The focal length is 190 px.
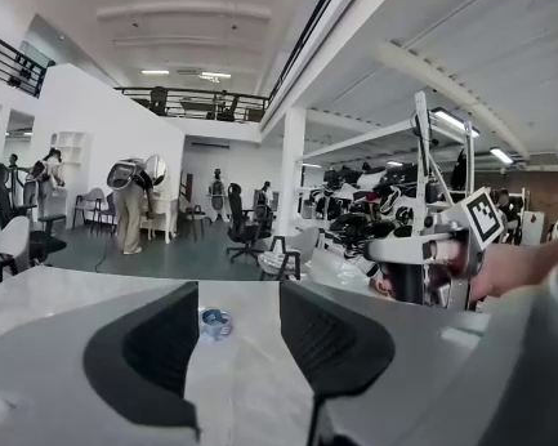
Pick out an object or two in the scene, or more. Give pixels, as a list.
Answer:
- tape [214,322]

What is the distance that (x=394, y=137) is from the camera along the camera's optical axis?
3.868 feet

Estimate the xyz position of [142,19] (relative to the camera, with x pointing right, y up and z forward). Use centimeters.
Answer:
(-405.3, 630.7, 306.8)

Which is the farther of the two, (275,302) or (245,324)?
(275,302)

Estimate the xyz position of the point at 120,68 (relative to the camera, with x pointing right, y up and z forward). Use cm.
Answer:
(-612.7, 598.8, 455.6)

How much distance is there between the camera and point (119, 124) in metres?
2.715

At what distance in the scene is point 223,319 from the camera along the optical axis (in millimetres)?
547

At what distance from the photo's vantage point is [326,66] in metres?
1.565

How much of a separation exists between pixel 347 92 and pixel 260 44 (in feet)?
17.269

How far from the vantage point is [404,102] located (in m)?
2.554

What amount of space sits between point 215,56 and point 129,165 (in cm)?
686.6

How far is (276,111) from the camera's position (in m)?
3.489

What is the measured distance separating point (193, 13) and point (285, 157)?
5742 mm

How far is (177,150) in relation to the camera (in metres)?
3.248

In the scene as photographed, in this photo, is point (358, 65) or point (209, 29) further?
point (209, 29)

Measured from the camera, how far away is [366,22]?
3.072 ft

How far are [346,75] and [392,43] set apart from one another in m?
0.803

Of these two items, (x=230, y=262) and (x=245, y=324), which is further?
(x=230, y=262)
